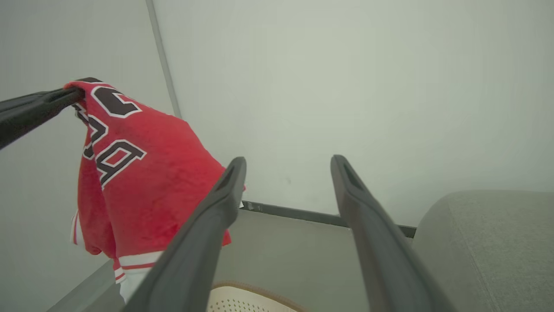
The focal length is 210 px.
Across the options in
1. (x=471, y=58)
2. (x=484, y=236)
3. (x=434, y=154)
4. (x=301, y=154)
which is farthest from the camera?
(x=301, y=154)

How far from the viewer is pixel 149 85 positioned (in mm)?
821

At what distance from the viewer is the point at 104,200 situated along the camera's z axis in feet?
0.67

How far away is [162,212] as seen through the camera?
8.14 inches

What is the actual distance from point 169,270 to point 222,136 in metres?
0.90

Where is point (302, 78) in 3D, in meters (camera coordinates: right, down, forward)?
(0.076, -0.299, 0.689)

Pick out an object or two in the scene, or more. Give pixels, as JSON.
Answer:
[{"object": "basket", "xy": [242, 300]}]

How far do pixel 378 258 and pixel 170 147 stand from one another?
0.630ft

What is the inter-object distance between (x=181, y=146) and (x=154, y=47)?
0.88 m

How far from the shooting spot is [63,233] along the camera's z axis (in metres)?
0.59

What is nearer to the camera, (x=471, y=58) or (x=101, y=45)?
(x=471, y=58)

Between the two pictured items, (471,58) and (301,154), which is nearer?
(471,58)

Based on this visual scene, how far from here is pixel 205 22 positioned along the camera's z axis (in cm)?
73.4

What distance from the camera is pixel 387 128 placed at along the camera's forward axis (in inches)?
25.85

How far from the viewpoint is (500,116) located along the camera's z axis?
0.53 meters

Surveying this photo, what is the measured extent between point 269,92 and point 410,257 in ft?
2.49

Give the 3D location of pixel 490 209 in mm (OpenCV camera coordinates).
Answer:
(359, 65, 354)

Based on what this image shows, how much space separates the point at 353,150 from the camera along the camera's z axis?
2.392 ft
